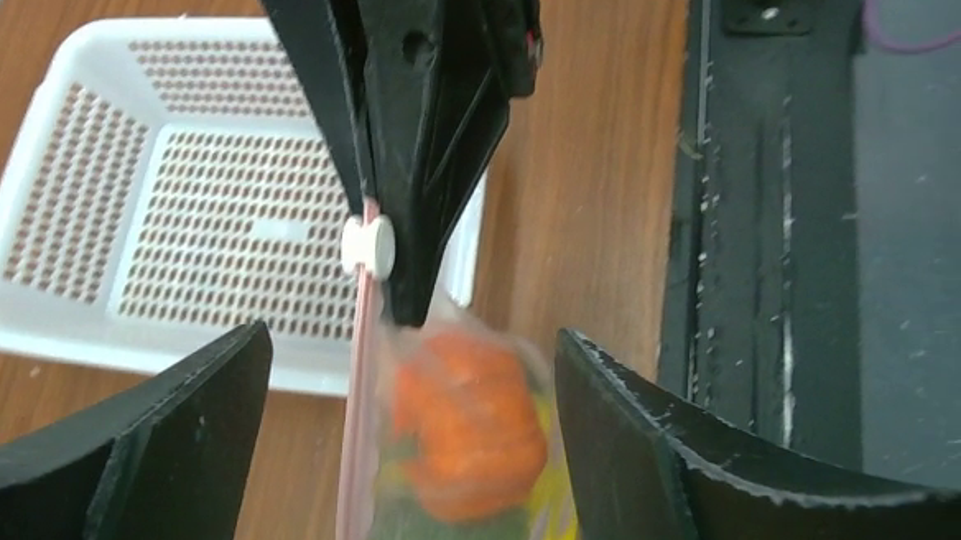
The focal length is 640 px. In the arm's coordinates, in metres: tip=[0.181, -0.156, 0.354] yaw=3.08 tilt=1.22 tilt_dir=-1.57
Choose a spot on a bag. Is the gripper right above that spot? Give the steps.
Bag: pixel (418, 474)
Where the gripper would land: (509, 439)
Offset right in the image ≈ -0.009 m
Offset up in the image ≈ -0.029 m
Image right, in the arm's axes = (cos(yaw), sin(yaw)) = (cos(3.08), sin(3.08)) = (-0.998, 0.062)
Image up, in the arm's axes = (-sin(yaw), cos(yaw)) = (-0.062, -0.998)
Move = offset right * image right + offset up * image up = -0.009 * (-0.998, 0.062) + (-0.029) * (-0.062, -0.998) = (0.011, 0.028) m
Goal = tip + move = (0.181, -0.156) + (0.011, 0.028) = (0.192, -0.128) m
Length of the move = sqrt(0.011^2 + 0.028^2) = 0.030 m
Lined up (within 0.02 m)? 0.030 >= 0.02, so no
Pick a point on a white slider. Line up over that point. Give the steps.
White slider: pixel (366, 244)
Where the gripper would land: (509, 439)
Offset right in the image ≈ -0.013 m
Offset up in the image ≈ 0.025 m
Image right, in the arm's axes = (cos(yaw), sin(yaw)) = (cos(3.08), sin(3.08)) = (-0.998, 0.062)
Image up, in the arm's axes = (-sin(yaw), cos(yaw)) = (-0.062, -0.998)
Move = offset right * image right + offset up * image up = -0.013 * (-0.998, 0.062) + 0.025 * (-0.062, -0.998) = (0.011, -0.026) m
Goal = tip + move = (0.181, -0.156) + (0.011, -0.026) = (0.192, -0.182) m
Length of the move = sqrt(0.011^2 + (-0.026)^2) = 0.028 m
Lined up before moving (within 0.02 m)? 0.028 >= 0.02, so no
